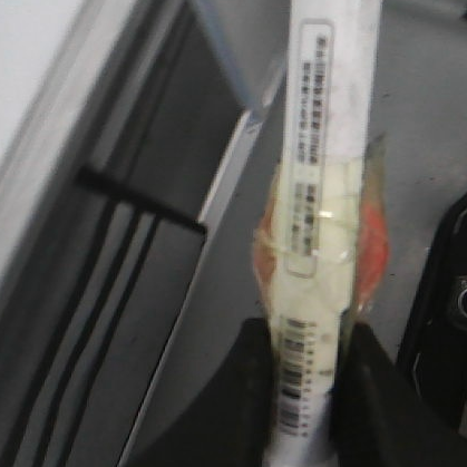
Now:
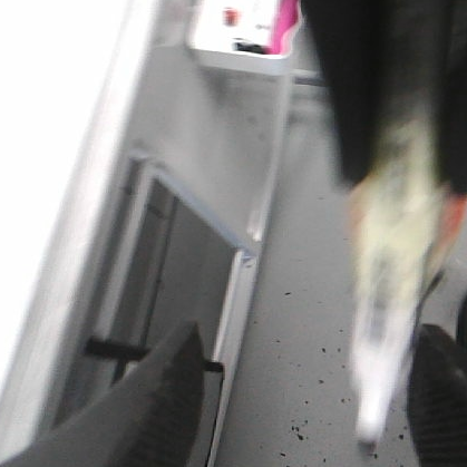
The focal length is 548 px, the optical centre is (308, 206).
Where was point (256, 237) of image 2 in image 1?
[265, 104]
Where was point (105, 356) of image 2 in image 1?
[96, 190]
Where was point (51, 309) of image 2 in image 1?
[53, 114]
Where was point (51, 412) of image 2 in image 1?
[41, 230]
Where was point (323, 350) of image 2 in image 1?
hidden
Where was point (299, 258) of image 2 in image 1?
hidden
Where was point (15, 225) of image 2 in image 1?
[19, 3]
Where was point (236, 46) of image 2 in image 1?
out of view
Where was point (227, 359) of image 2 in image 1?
[213, 220]
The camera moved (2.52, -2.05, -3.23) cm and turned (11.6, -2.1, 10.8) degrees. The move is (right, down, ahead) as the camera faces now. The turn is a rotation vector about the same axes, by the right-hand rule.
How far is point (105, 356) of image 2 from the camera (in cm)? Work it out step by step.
Same point in image 1: (96, 190)
Lens distortion: small
With the camera's turn undone = (96, 190) rotated by (-11.6, 2.1, -10.8) degrees = (126, 340)
Disparity in x = 126 − 105 = 21 px
Pixels from centre = 126 − 308 = -182 px
Depth = (focal length × move right − pixels from centre × move ahead) ÷ disparity = (548 × 2.52 − (-182) × (-3.23)) ÷ 21 = (1380.96 − 587.86) ÷ 21 = 793.1 ÷ 21 = 37.8 cm
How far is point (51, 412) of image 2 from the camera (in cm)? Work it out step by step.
Same point in image 1: (41, 230)
Lens distortion: small
With the camera's turn undone = (41, 230) rotated by (-11.6, 2.1, -10.8) degrees = (75, 391)
Disparity in x = 75 − 51 = 24 px
Pixels from centre = 75 − 308 = -233 px
Depth = (focal length × move right − pixels from centre × move ahead) ÷ disparity = (548 × 2.52 − (-233) × (-3.23)) ÷ 24 = (1380.96 − 752.59) ÷ 24 = 628.37 ÷ 24 = 26.2 cm
